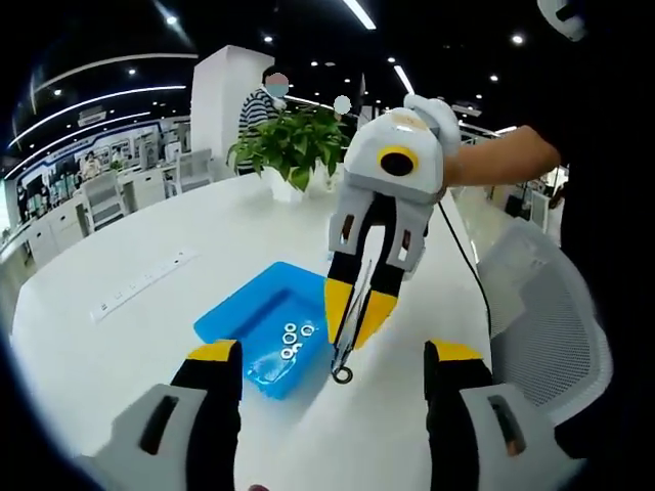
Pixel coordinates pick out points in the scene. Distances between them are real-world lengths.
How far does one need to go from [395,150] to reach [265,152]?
57.4 centimetres

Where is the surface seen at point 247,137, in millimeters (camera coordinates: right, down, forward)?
(-284, -364, 618)

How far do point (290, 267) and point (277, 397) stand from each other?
184 millimetres

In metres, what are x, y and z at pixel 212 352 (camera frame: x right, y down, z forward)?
(-0.054, 0.048, 0.078)

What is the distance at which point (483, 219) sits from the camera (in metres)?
3.208

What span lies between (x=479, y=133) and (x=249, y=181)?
6154 millimetres

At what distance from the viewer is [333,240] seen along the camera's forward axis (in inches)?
6.65

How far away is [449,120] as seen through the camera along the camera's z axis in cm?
12.3

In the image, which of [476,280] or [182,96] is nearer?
[476,280]

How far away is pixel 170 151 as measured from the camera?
7.733 feet

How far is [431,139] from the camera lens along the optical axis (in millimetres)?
117

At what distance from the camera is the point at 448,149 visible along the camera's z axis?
135 millimetres

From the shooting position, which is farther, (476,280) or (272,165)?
(272,165)

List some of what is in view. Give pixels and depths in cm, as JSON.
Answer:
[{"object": "container", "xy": [241, 312], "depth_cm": 25.8}]

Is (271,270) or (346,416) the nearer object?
(346,416)

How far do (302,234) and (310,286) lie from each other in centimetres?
23.5

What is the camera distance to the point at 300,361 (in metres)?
0.193

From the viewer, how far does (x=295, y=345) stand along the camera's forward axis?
24.4 cm
